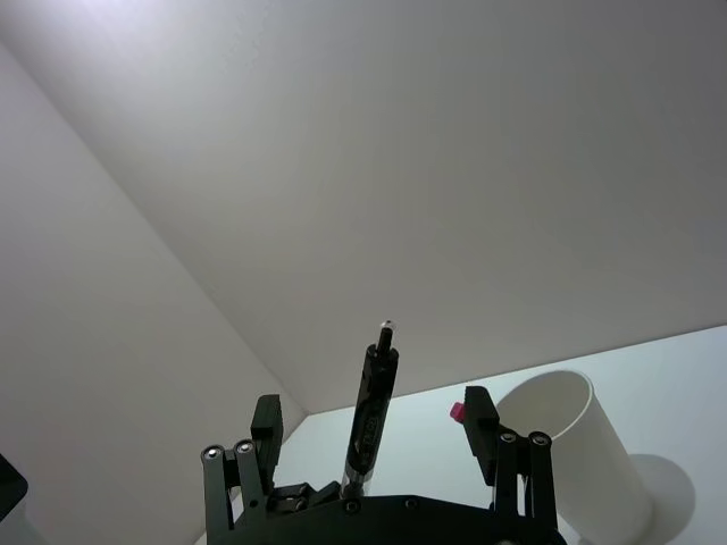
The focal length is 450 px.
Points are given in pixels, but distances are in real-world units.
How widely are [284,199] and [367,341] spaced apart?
0.889 ft

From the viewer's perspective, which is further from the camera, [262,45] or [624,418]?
[262,45]

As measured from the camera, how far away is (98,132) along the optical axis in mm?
829

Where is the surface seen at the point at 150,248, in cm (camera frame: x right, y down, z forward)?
(-41.5, -4.9, 87.8)

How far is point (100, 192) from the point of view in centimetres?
83.4

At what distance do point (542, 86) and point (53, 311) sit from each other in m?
0.804

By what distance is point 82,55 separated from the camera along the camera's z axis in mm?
730

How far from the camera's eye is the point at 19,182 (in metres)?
0.746

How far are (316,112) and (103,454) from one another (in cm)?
65.5

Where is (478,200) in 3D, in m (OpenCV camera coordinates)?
(0.138, -0.085, 0.525)

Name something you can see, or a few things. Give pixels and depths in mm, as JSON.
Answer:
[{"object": "pen holder", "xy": [574, 437], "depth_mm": 300}]

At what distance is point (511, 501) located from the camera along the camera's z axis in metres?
0.129

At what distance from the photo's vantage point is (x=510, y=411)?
1.236ft

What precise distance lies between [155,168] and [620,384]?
0.787 meters

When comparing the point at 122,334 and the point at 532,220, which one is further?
the point at 122,334

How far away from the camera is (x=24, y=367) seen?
0.694 meters

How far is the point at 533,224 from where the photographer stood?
0.505 meters
